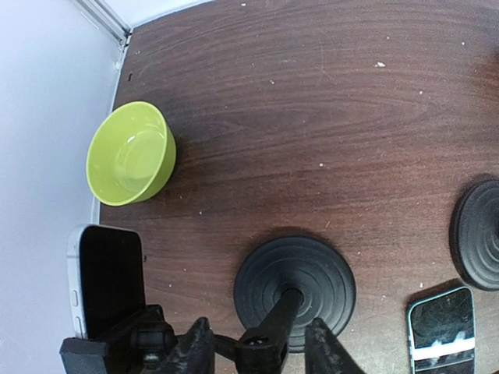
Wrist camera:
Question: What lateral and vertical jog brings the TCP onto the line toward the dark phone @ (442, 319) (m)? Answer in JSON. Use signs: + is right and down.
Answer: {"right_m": 0.173, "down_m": 0.096}

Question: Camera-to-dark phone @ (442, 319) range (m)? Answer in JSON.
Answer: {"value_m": 0.185}

